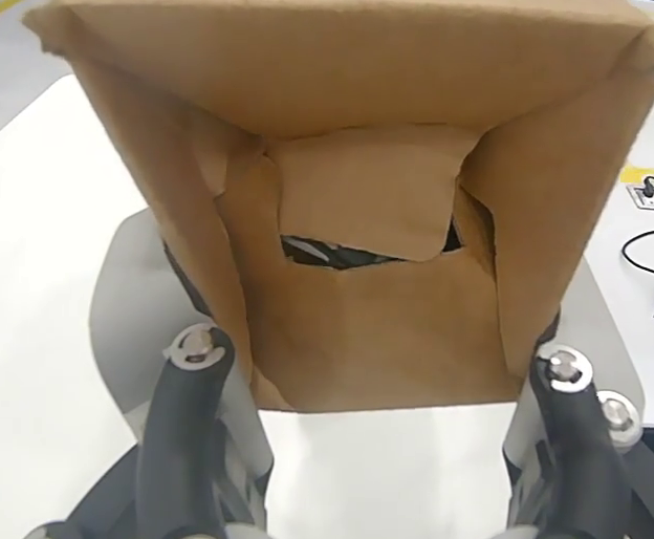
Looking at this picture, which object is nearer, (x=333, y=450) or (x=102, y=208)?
(x=333, y=450)

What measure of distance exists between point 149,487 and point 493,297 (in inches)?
2.80

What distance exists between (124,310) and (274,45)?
5.4 cm

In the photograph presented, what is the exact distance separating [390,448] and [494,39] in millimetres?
304

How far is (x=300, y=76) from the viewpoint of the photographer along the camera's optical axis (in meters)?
0.072

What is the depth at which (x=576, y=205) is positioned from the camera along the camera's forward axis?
7.7cm

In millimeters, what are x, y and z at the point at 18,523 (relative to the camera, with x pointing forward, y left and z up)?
(292, 169, -140)

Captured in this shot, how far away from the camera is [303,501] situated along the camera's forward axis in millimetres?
304

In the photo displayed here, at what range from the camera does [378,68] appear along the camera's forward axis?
69 mm

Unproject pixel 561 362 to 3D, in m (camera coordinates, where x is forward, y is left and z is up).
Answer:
(0.091, -0.044, -0.018)

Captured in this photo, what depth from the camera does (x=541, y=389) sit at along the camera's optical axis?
8.9cm

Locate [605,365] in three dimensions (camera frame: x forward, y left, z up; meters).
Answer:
(0.093, -0.055, -0.019)

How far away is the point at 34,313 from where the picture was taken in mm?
396

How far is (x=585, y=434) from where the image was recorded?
0.079m

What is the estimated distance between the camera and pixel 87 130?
577 mm

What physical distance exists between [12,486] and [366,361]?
0.957 feet

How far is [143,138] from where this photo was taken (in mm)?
78

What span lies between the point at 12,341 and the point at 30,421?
2.82 inches

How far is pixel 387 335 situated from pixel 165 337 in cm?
4.4
